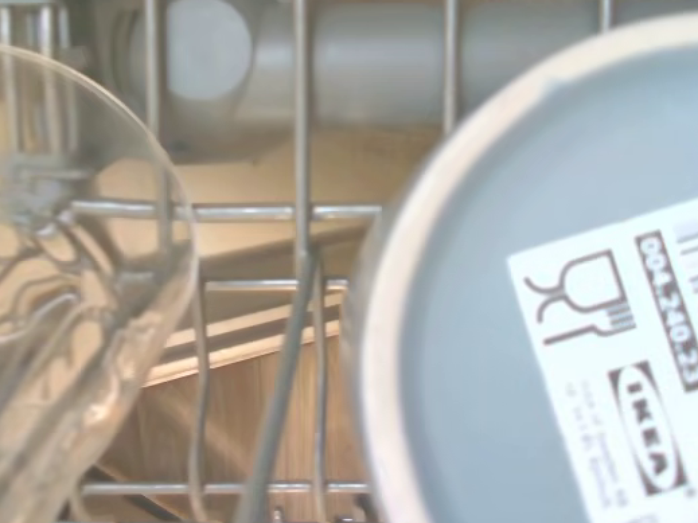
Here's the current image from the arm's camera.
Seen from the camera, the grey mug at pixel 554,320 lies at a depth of 8.8 cm.
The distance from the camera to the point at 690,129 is 8.9 cm.
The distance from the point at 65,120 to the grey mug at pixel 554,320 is 12.1 cm.
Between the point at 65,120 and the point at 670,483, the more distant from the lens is the point at 65,120.
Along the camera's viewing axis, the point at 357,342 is 8.5 cm out.
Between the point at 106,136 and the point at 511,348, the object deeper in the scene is the point at 106,136.
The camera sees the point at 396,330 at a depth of 8.5 cm.
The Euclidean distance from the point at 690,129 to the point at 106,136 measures 12.2 cm.
